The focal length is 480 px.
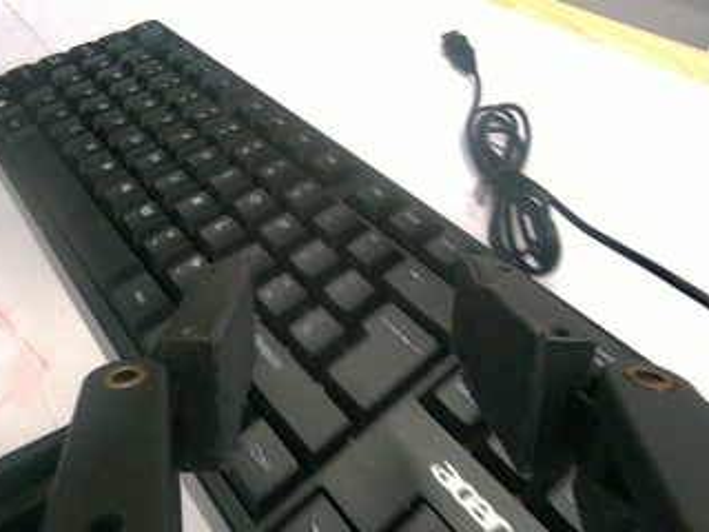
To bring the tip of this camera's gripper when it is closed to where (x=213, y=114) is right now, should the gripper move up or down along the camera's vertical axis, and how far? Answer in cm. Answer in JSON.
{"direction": "up", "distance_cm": 8.1}

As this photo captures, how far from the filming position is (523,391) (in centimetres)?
7.8

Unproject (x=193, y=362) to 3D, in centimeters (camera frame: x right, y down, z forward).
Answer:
(-2.4, 1.4, 6.9)

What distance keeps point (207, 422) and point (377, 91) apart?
0.260 metres

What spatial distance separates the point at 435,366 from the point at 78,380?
123mm

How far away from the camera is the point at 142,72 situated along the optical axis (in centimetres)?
25.5

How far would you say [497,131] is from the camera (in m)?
0.262

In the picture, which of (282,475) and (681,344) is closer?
(282,475)

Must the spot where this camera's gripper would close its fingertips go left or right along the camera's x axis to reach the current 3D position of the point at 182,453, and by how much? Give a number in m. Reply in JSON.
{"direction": "left", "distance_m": 0.025}

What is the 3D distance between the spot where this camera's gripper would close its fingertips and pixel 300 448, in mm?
52

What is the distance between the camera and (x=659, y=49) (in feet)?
1.256

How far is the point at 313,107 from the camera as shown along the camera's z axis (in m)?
0.279

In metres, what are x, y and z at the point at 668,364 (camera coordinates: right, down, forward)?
(0.113, 0.036, 0.184)

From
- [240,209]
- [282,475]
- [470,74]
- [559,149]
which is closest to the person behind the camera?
[282,475]

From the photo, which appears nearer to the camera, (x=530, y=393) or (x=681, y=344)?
(x=530, y=393)

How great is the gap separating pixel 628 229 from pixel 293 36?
0.803 feet

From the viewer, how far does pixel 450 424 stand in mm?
142

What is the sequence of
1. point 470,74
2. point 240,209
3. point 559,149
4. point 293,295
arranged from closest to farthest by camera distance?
point 293,295, point 240,209, point 559,149, point 470,74

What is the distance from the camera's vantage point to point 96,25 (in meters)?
0.335

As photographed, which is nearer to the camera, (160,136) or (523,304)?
(523,304)

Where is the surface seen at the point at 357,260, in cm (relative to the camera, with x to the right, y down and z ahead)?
(0.1, -0.2, 17.5)

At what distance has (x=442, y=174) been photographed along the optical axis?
0.808 ft

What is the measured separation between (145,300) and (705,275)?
22.6cm

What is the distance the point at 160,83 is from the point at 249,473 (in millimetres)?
210

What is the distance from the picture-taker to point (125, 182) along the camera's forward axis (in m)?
0.198

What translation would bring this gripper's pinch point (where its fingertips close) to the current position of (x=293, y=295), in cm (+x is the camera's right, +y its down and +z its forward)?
(-2.0, 0.4, 5.1)

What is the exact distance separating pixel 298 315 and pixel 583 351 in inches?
4.01
